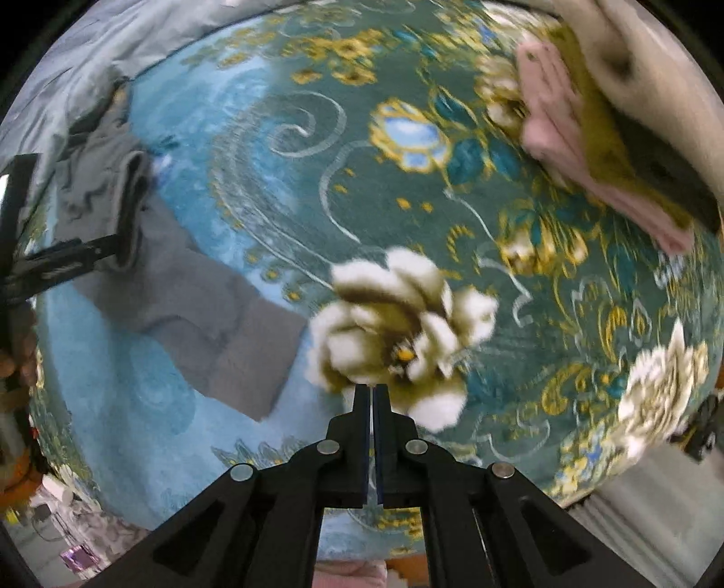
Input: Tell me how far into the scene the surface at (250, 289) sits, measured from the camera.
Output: ~9.2 in
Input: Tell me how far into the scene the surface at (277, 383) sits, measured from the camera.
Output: ~9.7 in
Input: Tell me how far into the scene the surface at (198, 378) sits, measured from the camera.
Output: ~9.8 in
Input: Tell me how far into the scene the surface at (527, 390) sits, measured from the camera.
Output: ~8.6 in
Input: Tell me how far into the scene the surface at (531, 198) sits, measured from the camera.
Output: ~8.1 in
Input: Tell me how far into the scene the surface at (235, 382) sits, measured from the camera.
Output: ~9.8 in
